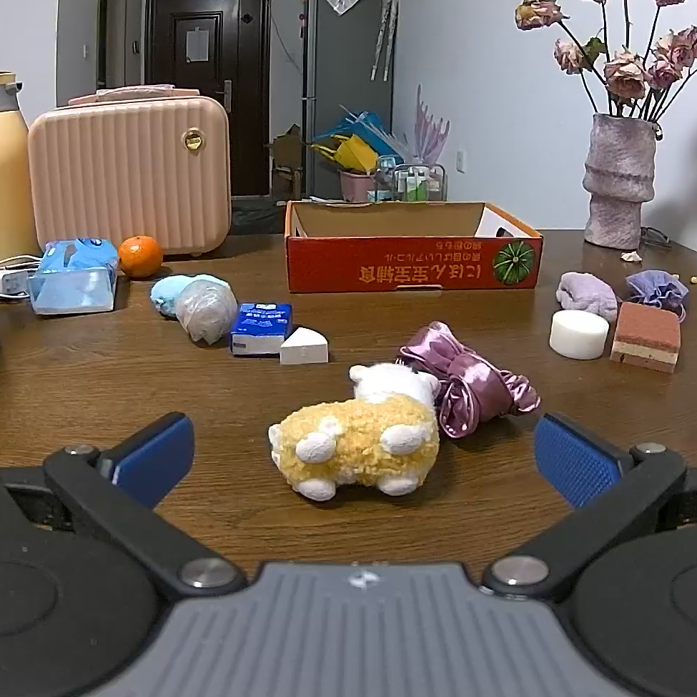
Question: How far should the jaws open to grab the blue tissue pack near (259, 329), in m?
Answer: roughly 0.056 m

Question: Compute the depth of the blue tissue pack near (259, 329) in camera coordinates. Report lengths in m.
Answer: The depth is 0.489 m.

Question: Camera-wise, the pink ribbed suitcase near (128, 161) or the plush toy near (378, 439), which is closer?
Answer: The closer one is the plush toy.

